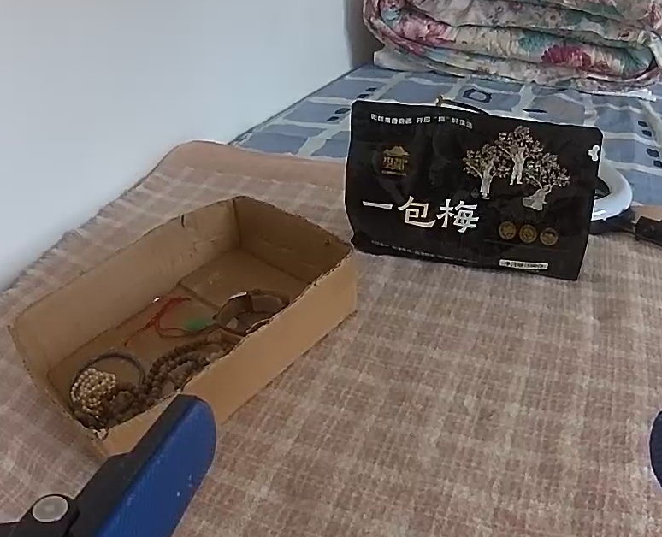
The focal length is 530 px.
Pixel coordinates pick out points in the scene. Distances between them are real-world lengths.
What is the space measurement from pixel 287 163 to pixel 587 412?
0.521 meters

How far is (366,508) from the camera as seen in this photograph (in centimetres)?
29.9

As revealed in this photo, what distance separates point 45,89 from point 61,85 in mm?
24

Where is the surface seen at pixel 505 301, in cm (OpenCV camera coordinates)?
(15.5, 3.0, 45.2)

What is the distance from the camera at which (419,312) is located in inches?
17.72

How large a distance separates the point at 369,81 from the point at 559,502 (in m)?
1.047

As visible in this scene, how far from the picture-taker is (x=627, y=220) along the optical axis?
0.530 m

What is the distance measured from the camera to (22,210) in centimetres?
53.5

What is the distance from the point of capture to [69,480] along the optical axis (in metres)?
0.322

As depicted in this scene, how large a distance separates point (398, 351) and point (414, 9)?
1.008 meters

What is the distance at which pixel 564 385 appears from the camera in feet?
1.192

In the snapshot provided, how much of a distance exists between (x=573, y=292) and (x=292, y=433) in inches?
11.28

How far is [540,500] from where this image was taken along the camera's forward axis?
28.7 cm

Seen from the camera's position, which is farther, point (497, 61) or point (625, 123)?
point (497, 61)

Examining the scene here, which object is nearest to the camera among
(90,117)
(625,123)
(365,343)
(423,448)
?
(423,448)

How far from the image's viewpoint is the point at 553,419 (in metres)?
0.339

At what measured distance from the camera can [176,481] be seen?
95 mm

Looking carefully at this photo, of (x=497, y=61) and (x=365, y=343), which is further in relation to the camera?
(x=497, y=61)

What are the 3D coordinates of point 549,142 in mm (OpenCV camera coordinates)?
(191, -112, 427)

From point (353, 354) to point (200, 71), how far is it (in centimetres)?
56.5

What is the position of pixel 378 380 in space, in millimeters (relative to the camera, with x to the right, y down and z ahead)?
(34, 84, 389)

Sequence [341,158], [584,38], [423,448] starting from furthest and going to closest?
[584,38], [341,158], [423,448]

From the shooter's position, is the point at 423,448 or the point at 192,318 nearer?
the point at 423,448
